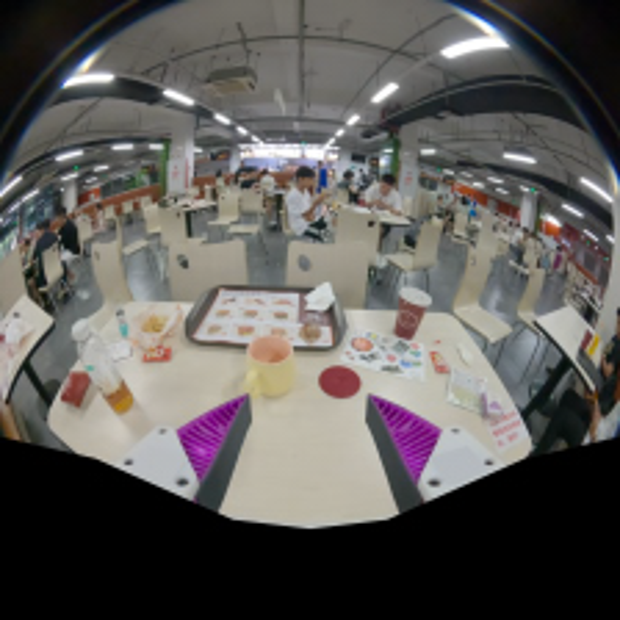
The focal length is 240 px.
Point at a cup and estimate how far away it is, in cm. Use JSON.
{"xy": [267, 352], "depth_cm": 48.5}
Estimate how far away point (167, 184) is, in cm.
582.3
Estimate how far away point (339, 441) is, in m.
0.378
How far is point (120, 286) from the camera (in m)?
1.088
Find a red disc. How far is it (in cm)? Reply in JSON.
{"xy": [339, 383], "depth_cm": 49.7}
